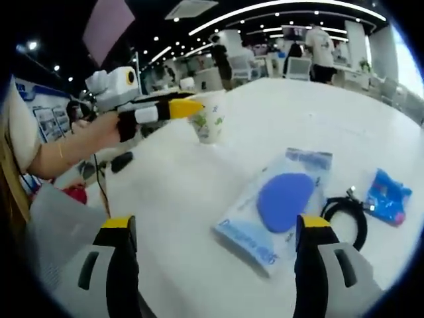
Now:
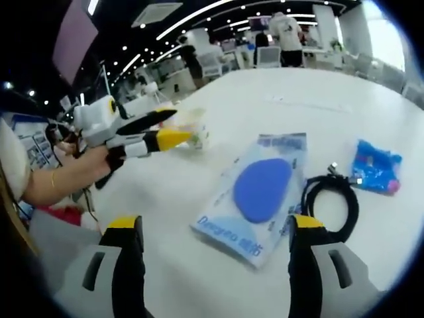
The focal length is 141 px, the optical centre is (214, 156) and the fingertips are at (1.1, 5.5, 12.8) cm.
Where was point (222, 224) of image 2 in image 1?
[244, 230]
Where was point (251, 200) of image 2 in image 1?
[274, 210]
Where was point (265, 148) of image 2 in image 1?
[293, 162]
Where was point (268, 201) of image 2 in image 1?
[290, 213]
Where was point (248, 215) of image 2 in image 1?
[268, 224]
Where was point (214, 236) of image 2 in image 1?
[235, 240]
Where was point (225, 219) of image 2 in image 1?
[247, 225]
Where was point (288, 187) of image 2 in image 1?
[309, 203]
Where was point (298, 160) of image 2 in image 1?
[321, 179]
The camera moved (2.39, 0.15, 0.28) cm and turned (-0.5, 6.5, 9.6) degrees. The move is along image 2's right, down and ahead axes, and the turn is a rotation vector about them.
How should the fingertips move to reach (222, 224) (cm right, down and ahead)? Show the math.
Match in image 1: (244, 230)
Lens distortion: too large to triangulate
Estimated depth ~ 15.9 cm
Right of the camera ~ 1.0 cm
Down from the camera ~ 8.5 cm
Offset = (right, down, depth) - fingertips = (1.0, 8.5, 15.9) - (1.1, 5.5, 12.8) = (-0.1, 3.0, 3.1) cm
Would closing now pinch that exact spot? no
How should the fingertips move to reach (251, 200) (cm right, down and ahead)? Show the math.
Match in image 1: (274, 210)
Lens distortion: too large to triangulate
Estimated depth ~ 17.5 cm
Right of the camera ~ 4.8 cm
Down from the camera ~ 5.8 cm
Offset = (right, down, depth) - fingertips = (4.8, 5.8, 17.5) - (1.1, 5.5, 12.8) = (3.7, 0.3, 4.7) cm
Would closing now pinch that exact spot? no
